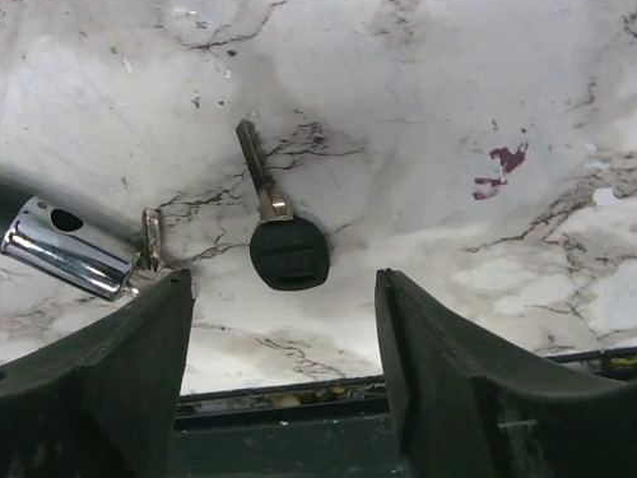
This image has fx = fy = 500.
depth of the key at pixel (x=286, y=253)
169 mm

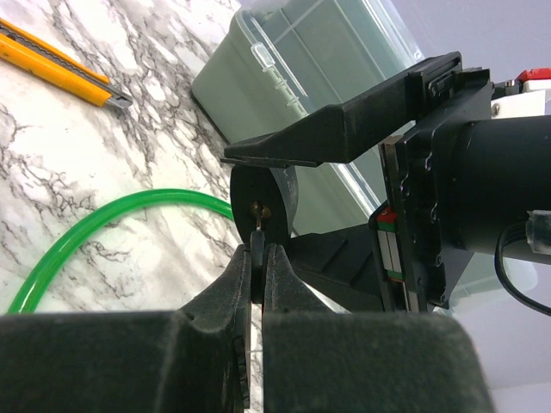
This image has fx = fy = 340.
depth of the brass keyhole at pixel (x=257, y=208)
180 mm

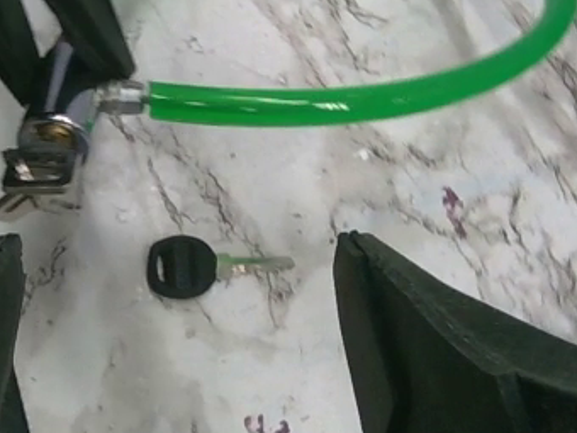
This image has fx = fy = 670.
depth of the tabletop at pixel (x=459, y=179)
333 mm

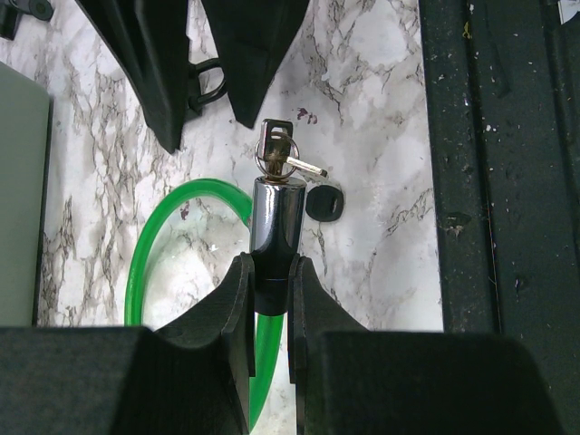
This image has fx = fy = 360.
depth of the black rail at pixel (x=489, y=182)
220 mm

